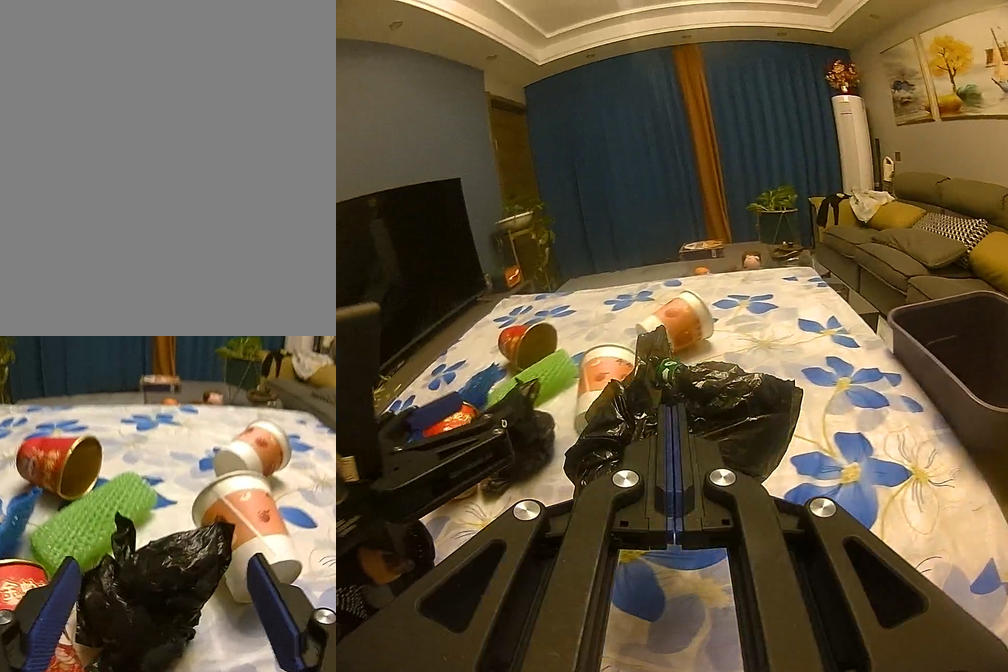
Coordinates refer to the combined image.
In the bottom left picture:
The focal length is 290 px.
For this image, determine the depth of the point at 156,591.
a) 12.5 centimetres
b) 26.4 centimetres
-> a
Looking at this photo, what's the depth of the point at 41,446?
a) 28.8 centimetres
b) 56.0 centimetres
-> a
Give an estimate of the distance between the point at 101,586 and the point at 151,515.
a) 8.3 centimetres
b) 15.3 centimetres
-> b
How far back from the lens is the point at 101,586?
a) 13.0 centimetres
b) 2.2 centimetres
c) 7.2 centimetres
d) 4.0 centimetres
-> a
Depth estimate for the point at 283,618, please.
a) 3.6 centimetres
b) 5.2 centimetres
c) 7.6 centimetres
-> c
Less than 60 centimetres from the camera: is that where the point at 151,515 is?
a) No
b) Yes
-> b
